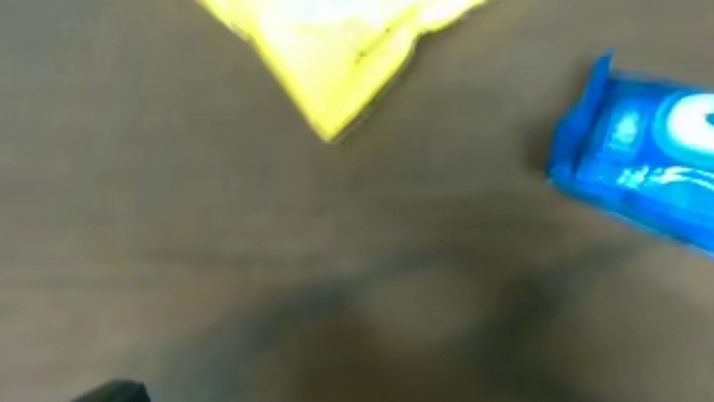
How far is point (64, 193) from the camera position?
25.6 cm

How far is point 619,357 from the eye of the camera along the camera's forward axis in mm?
203

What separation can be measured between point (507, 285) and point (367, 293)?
43 mm

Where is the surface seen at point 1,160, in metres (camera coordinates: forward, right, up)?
(0.265, -0.120, 0.014)

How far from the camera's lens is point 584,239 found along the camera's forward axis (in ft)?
0.723

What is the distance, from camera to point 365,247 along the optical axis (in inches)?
9.09

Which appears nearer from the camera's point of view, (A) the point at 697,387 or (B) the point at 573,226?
(A) the point at 697,387

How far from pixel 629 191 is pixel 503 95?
2.79 inches

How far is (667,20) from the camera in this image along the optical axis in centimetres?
25.0

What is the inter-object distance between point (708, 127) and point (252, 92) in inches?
6.14

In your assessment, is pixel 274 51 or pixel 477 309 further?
pixel 274 51

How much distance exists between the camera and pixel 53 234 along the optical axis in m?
0.250

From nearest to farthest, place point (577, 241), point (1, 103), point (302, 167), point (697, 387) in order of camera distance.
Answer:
point (697, 387) < point (577, 241) < point (302, 167) < point (1, 103)

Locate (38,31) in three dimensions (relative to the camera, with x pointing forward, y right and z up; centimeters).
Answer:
(28.8, -11.9, 6.5)

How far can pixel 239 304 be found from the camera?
0.754ft

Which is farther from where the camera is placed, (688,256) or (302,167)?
(302,167)

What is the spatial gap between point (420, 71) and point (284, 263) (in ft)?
0.275

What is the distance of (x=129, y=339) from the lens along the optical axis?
231 mm

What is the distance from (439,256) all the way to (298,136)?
67mm

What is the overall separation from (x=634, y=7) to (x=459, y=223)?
11.1 centimetres

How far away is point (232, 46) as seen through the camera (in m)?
0.273

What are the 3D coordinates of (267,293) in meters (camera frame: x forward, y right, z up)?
(0.230, -0.027, -0.029)

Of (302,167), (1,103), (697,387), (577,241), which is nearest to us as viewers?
(697,387)
